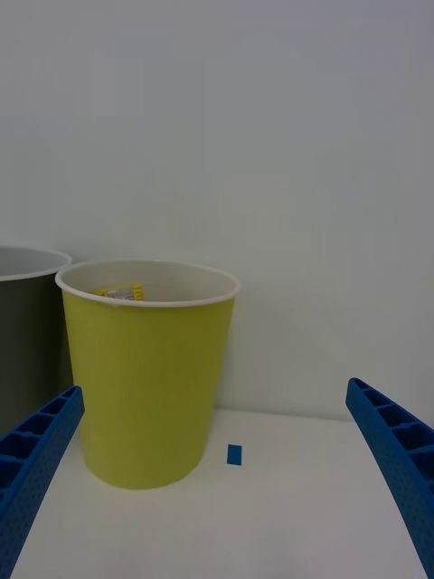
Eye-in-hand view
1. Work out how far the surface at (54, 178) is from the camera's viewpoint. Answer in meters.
Approximately 0.500 m.
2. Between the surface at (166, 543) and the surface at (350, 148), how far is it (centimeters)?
My estimate is 50.2 cm.
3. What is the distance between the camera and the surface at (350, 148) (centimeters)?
Somewhere near 46.3 cm.
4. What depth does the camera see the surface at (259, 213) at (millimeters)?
I'd estimate 494 mm.
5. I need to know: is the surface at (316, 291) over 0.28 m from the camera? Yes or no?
yes
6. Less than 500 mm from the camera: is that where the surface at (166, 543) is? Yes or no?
yes
